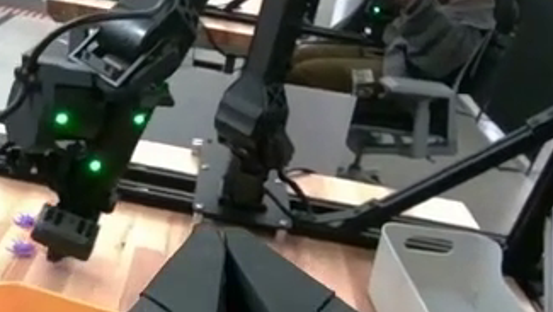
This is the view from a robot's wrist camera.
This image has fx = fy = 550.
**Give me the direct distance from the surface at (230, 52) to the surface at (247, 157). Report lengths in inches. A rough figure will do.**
41 in

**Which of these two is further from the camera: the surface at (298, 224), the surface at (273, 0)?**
the surface at (298, 224)

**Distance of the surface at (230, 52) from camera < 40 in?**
no

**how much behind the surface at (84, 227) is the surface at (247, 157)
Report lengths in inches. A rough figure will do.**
9 in

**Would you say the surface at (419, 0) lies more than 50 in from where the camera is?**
yes

